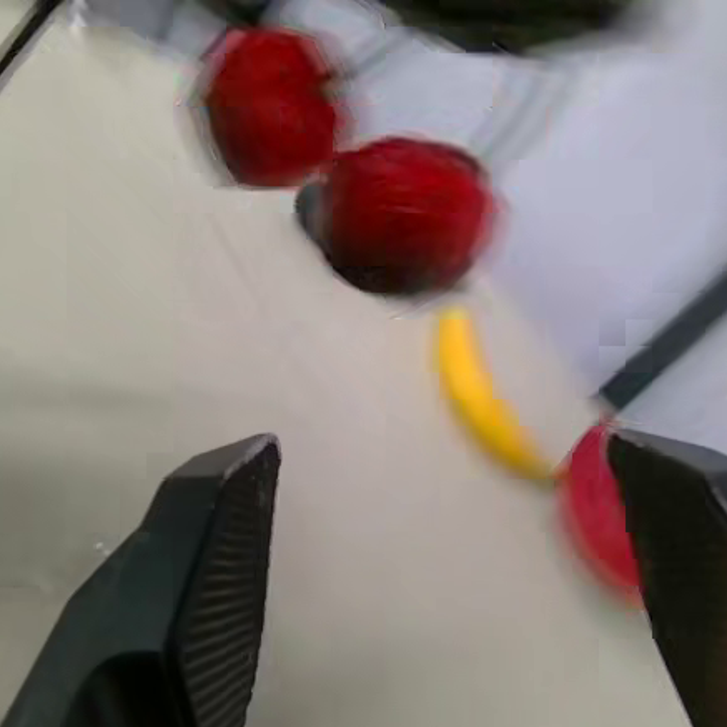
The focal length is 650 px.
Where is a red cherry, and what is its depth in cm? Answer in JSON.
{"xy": [410, 200], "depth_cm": 9.4}
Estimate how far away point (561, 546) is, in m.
0.45
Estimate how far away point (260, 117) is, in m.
0.10
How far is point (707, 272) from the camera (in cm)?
77.1
